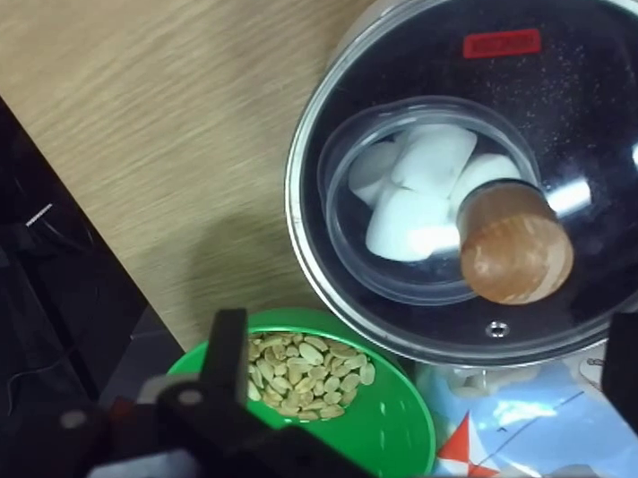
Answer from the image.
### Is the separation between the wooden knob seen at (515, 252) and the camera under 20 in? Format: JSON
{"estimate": true}

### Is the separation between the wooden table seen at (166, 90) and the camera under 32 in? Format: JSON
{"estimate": true}

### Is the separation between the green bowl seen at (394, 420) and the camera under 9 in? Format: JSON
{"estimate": false}

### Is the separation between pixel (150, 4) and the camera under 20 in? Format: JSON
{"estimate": true}

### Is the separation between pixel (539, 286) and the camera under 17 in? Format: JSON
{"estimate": true}

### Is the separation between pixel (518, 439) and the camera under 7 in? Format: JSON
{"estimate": false}

